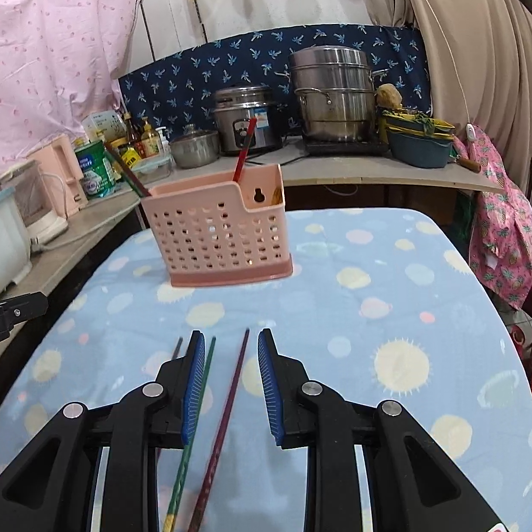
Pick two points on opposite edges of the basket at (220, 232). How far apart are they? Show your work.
True span ≈ 15.9 cm
Opposite edges: (209, 174), (228, 284)
Span in the image = sqrt((228 - 209)^2 + (284 - 174)^2) = 112 px
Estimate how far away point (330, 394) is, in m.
0.07
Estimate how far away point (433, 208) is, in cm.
64.0
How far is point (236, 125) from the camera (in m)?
0.82
